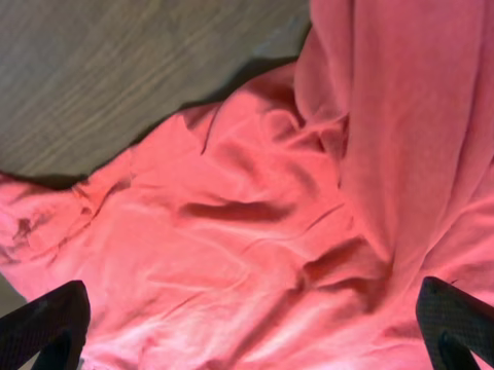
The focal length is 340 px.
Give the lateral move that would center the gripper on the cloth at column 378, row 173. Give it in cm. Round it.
8 centimetres right, approximately.
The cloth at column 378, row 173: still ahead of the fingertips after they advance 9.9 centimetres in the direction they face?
yes
